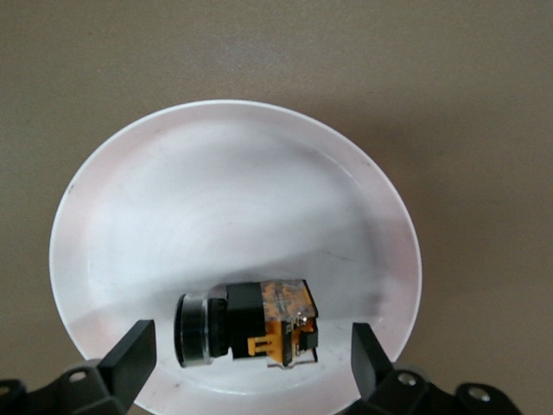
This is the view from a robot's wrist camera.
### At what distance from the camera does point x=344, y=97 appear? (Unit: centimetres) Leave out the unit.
15.8

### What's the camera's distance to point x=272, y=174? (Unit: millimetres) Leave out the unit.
167

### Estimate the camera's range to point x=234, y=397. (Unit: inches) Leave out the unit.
7.9

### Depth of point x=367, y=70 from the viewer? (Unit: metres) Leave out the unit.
0.155

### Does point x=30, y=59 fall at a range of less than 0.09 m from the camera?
no

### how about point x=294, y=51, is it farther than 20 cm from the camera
no

